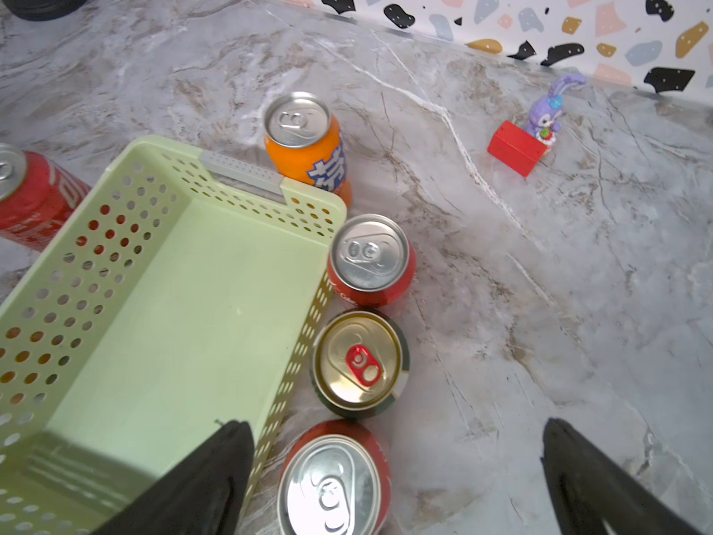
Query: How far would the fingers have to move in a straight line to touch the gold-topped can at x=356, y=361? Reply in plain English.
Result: From the fingertips, the distance to the gold-topped can at x=356, y=361 comes to 93 mm.
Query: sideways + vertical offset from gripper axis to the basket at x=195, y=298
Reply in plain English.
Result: In the gripper's frame, pointing the fingers straight at the basket at x=195, y=298 calls for a shift of 205 mm left and 79 mm down.
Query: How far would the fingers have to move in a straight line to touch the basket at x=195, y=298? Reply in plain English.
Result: From the fingertips, the distance to the basket at x=195, y=298 comes to 294 mm.
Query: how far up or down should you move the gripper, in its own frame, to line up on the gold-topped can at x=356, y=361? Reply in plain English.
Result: For the arm to point straight at the gold-topped can at x=356, y=361, its up/down shift in the end effector's frame is 45 mm down.
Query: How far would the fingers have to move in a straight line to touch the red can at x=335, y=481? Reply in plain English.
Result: From the fingertips, the distance to the red can at x=335, y=481 comes to 98 mm.
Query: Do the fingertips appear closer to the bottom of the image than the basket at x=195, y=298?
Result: Yes.
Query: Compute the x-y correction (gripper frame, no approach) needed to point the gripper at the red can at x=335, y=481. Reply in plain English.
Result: In the tool frame, pointing the fingers straight at the red can at x=335, y=481 calls for a shift of 35 mm left and 85 mm down.
